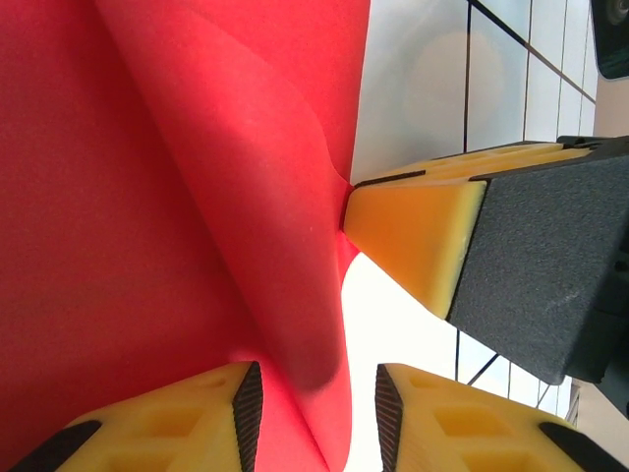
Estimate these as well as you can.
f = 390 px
Q1. Depth of the spot at pixel x=370, y=446 from the viewer?
(A) 71mm (B) 149mm (C) 103mm
A1. (B) 149mm

Q2. Nearer to camera: the spot at pixel x=478, y=432, or the spot at pixel x=311, y=41?
(A) the spot at pixel x=478, y=432 (B) the spot at pixel x=311, y=41
A2. (A) the spot at pixel x=478, y=432

Q3. In this picture, how far from the camera is the spot at pixel x=79, y=36?
(A) 66mm (B) 36mm
A3. (A) 66mm

Q4. As seen in the photo, which lies farther from the camera: the spot at pixel x=449, y=118 or the spot at pixel x=25, y=156?
(A) the spot at pixel x=25, y=156 (B) the spot at pixel x=449, y=118
A4. (B) the spot at pixel x=449, y=118

Q5. From this vantage point, how far off is the spot at pixel x=200, y=39?
(A) 148mm (B) 75mm
A5. (B) 75mm

Q6. Now find how far the spot at pixel x=449, y=118 is from the spot at pixel x=25, y=156.
(A) 544mm (B) 161mm (C) 296mm
A6. (B) 161mm

Q7. In three-dimensional space, how far apart are the spot at pixel x=370, y=446 and the spot at pixel x=79, y=36?
(A) 239mm (B) 100mm (C) 370mm (D) 155mm
A7. (D) 155mm

Q8. how far between the spot at pixel x=200, y=39 and the spot at pixel x=478, y=432
(A) 27mm (B) 91mm (C) 50mm
A8. (B) 91mm

